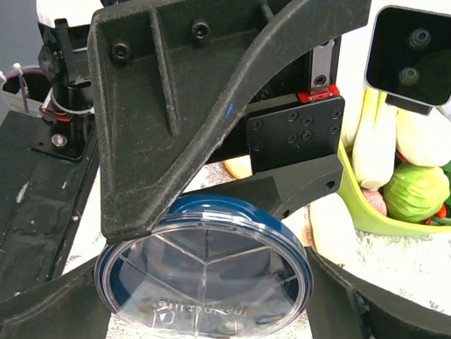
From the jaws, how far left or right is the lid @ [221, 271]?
Measured sideways from the fingers, the position of the lid @ [221, 271] is 4 millimetres to the right.
